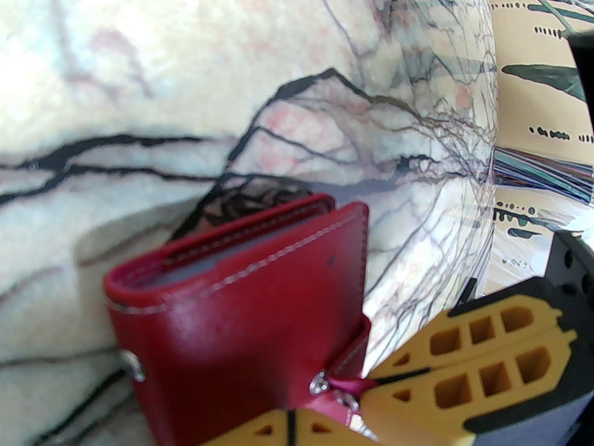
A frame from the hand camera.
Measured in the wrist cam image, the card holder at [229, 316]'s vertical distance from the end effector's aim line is four centimetres up.
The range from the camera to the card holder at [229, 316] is six centimetres.
